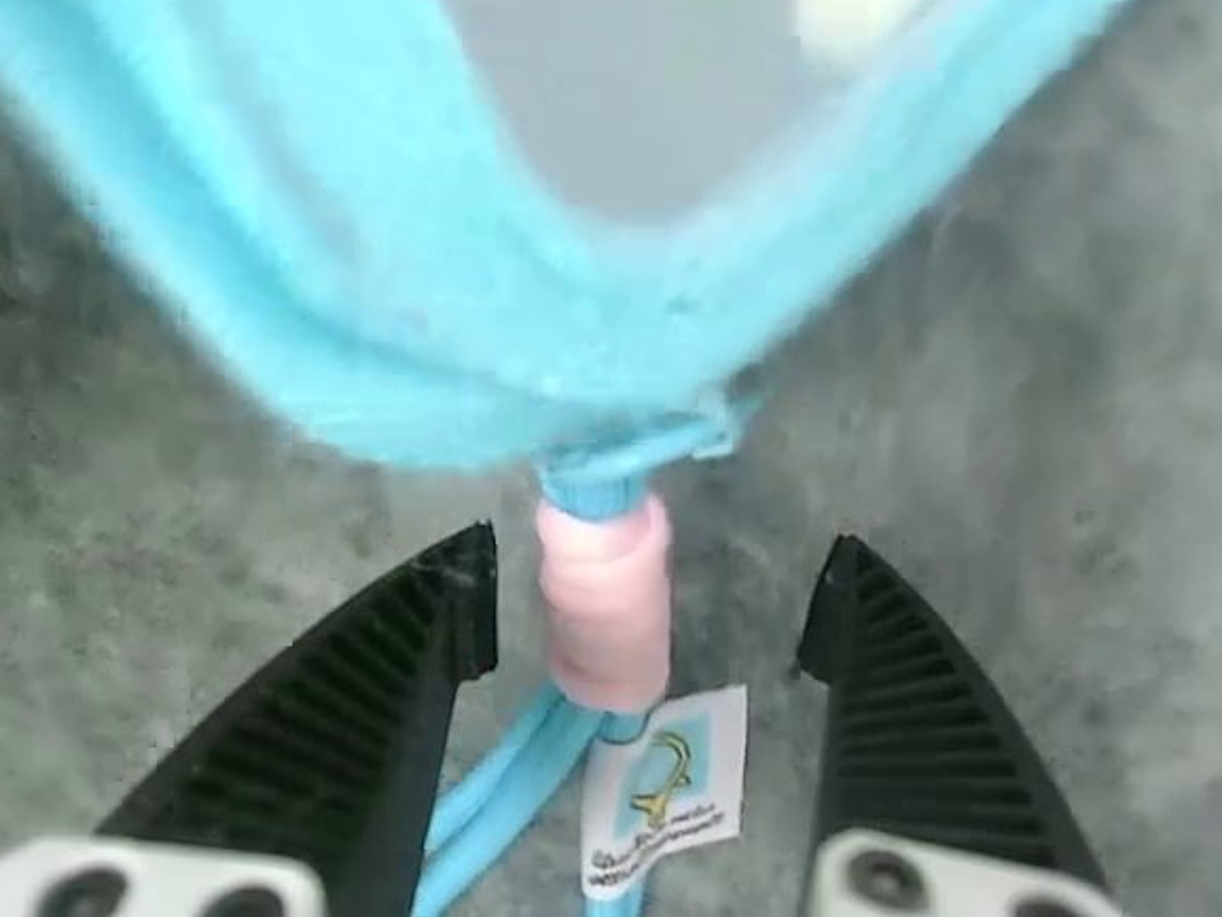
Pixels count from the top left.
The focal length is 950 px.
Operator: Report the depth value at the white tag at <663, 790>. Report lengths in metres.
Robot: 0.155 m
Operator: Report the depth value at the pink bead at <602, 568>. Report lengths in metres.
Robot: 0.122 m
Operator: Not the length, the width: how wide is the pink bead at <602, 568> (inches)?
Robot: 0.6 in
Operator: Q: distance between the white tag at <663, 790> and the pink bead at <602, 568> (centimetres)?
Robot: 5.4 cm
